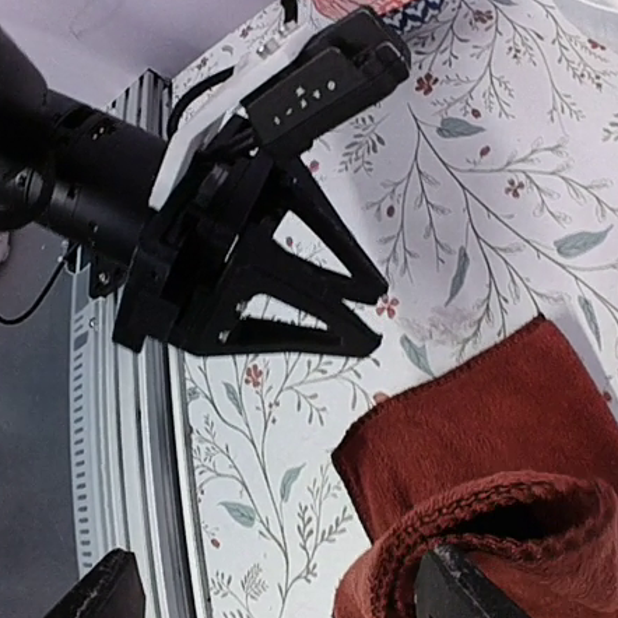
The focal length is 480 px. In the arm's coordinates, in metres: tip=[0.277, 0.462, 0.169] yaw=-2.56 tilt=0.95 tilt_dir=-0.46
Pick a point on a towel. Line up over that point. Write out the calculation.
Towel: at (502, 460)
Where the gripper would land: (462, 512)
Gap right in the image ~ 0.025 m
Gap up in the image ~ 0.025 m
Image right, in the arm's axes = (cos(yaw), sin(yaw)) = (cos(-2.56), sin(-2.56)) = (-0.836, -0.549)
Image up, in the arm's axes = (-sin(yaw), cos(yaw)) = (0.549, -0.836)
Move = gap right * image right + gap up * image up = 0.025 * (-0.836, -0.549) + 0.025 * (0.549, -0.836) = (-0.007, -0.035) m
Target = tip + move = (0.277, 0.462) + (-0.007, -0.035) = (0.270, 0.427) m
Length of the move = sqrt((-0.007)**2 + (-0.035)**2) = 0.036 m
Lined up before the move (within 0.02 m)? 0.036 >= 0.02, so no
